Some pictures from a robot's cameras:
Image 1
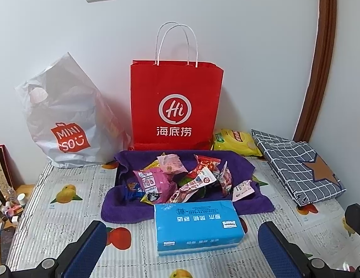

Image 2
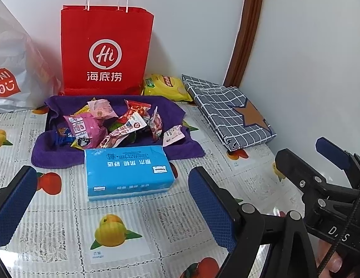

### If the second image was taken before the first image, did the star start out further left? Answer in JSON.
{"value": "yes"}

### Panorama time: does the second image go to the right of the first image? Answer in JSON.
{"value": "yes"}

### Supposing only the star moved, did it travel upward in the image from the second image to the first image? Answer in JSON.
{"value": "no"}

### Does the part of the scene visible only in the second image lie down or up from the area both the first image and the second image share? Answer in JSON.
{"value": "down"}

